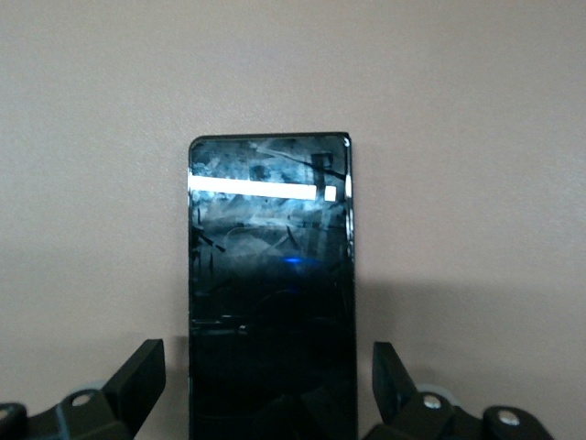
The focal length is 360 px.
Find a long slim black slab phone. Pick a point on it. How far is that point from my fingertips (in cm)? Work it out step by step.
Where the fingertips would meet: pixel (272, 350), depth ~ 16.4 cm
Long slim black slab phone: pixel (271, 293), depth ~ 15.1 cm
Forward = object depth - fingertip depth = 15.1 - 16.4 = -1.3 cm
Right of the fingertips ~ 0.1 cm
Down from the fingertips ~ -2.9 cm
Total distance = sqrt(forward**2 + right**2 + down**2) = sqrt((-1.3)**2 + 0.1**2 + (-2.9)**2) = 3.2 cm
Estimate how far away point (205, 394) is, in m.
0.149
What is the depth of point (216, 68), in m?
0.167
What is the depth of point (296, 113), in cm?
16.6
